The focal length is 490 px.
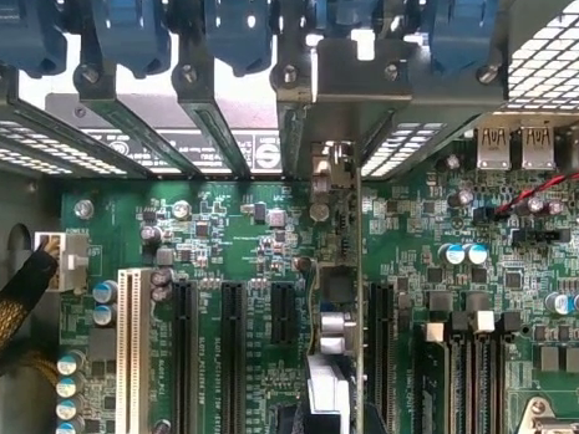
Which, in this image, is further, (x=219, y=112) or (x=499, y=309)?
(x=499, y=309)

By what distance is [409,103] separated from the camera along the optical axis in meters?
0.103

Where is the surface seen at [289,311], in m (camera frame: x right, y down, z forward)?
(0.000, 0.039, 0.202)

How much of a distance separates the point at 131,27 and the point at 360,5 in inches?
1.66

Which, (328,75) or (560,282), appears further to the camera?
(560,282)

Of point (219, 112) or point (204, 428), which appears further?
point (204, 428)

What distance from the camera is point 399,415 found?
0.668 feet

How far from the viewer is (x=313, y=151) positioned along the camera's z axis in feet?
0.503

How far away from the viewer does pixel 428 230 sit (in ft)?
0.687

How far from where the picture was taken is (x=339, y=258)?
0.675ft

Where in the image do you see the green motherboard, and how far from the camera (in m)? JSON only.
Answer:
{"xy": [239, 243], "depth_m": 0.209}

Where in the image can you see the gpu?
(333, 409)

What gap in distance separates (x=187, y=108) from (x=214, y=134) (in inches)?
1.03

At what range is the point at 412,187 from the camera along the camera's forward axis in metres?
0.211

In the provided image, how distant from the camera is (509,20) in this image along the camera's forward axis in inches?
3.98

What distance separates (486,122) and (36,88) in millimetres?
154

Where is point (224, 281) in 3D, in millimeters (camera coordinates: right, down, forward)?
(-27, 27, 207)

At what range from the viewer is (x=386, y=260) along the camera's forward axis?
0.209m

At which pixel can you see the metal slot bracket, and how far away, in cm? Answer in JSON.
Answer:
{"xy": [335, 87], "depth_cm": 10.0}
